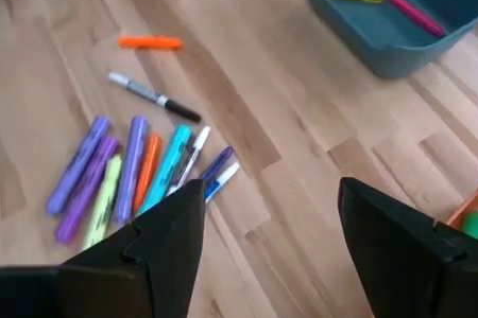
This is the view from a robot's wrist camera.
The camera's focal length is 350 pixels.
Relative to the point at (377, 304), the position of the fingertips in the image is higher.
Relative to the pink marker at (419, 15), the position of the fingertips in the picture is lower.
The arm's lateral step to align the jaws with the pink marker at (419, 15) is 213 mm to the right.
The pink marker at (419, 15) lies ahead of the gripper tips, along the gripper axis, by 365 mm.
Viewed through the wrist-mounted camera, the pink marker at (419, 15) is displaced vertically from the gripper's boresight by 44 mm up.
